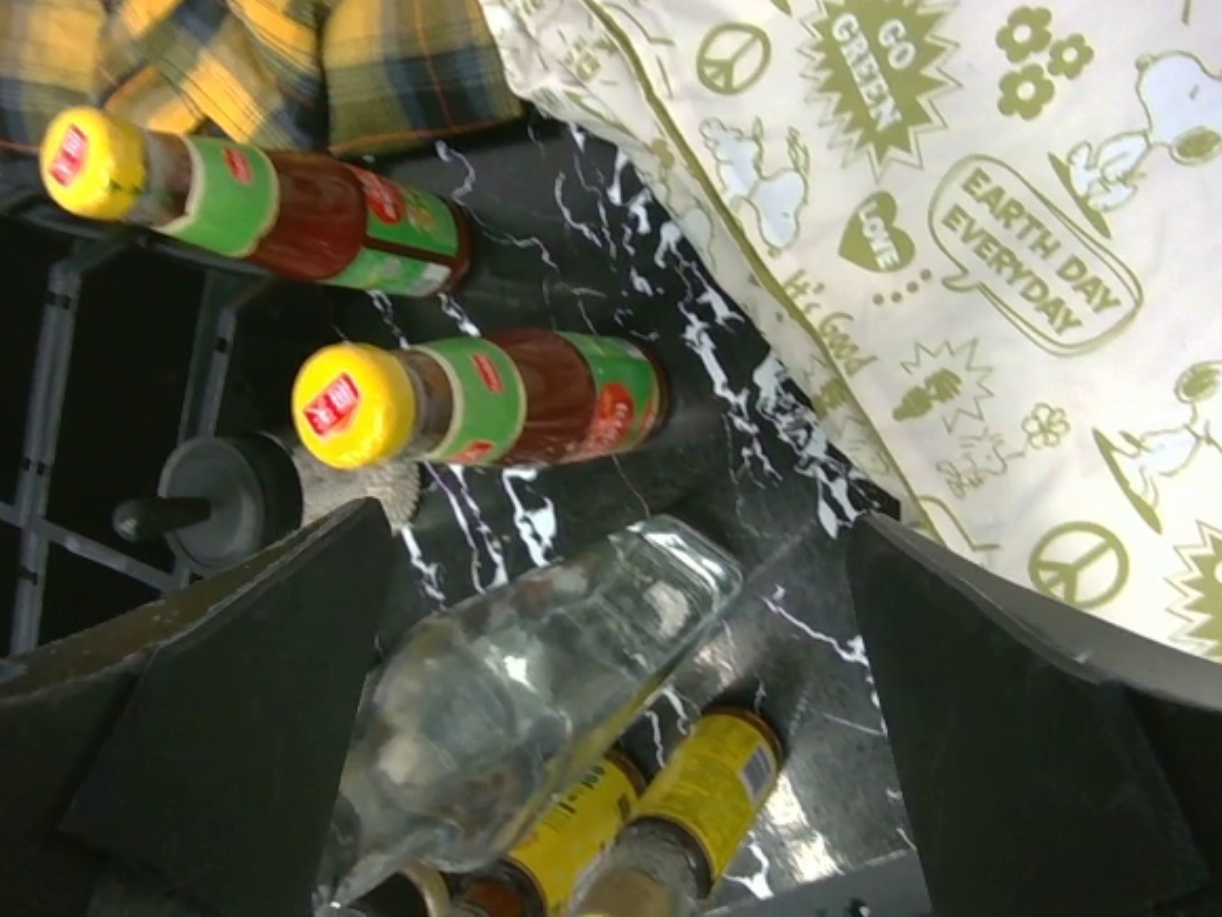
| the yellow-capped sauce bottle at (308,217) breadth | 4.0 cm |
